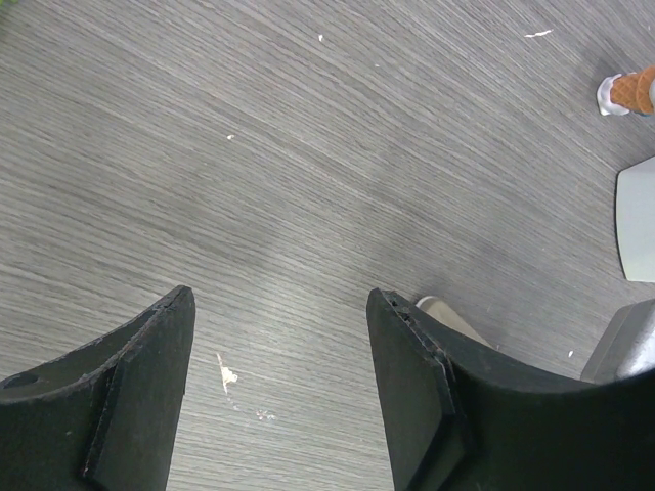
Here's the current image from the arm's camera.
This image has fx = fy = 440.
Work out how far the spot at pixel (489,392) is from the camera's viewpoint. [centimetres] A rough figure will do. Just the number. 7
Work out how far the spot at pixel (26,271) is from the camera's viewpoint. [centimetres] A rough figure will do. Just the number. 19
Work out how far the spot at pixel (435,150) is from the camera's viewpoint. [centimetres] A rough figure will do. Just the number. 28
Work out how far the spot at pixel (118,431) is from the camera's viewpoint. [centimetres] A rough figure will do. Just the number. 7
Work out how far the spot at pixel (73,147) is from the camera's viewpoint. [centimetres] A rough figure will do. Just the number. 19
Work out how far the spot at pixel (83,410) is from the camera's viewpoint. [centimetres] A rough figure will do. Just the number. 6
